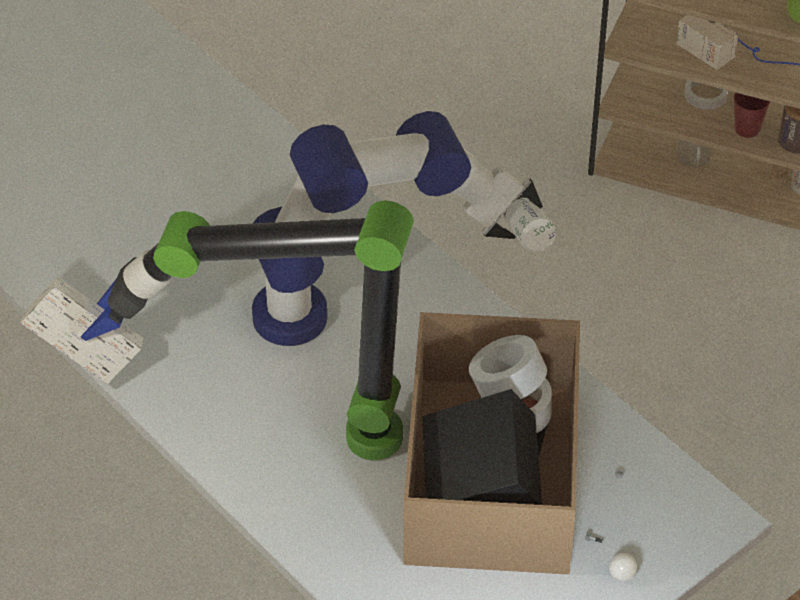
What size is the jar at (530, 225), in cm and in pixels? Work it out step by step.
Physical size ~ 10.1 cm
Edge pixels: (513, 203), (547, 247)
Size in the image = sqrt((547 - 513)**2 + (247 - 203)**2) = 56 px
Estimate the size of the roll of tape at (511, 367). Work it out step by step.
Physical size ~ 11.2 cm
Edge pixels: (476, 385), (539, 354)
Size in the image = sqrt((539 - 476)**2 + (385 - 354)**2) = 70 px
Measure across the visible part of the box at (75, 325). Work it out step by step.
Physical size ~ 18.3 cm
Edge pixels: (37, 298), (127, 363)
Size in the image = sqrt((127 - 37)**2 + (363 - 298)**2) = 111 px
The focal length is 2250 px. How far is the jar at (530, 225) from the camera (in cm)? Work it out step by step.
Distance = focal length * physical size / size in the image = 2250 * 10.1 / 56 = 405.8 cm
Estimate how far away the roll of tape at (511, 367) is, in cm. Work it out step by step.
Distance = focal length * physical size / size in the image = 2250 * 11.2 / 70 = 360.0 cm
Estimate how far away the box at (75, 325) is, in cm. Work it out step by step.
Distance = focal length * physical size / size in the image = 2250 * 18.3 / 111 = 370.9 cm
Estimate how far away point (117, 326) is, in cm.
355.5
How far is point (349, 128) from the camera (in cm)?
542.7
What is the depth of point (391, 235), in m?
3.28
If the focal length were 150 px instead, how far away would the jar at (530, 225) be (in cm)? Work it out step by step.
Distance = focal length * physical size / size in the image = 150 * 10.1 / 56 = 27.1 cm
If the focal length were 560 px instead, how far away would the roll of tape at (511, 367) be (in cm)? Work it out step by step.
Distance = focal length * physical size / size in the image = 560 * 11.2 / 70 = 89.6 cm
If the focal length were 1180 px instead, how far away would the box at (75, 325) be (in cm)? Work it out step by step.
Distance = focal length * physical size / size in the image = 1180 * 18.3 / 111 = 194.5 cm
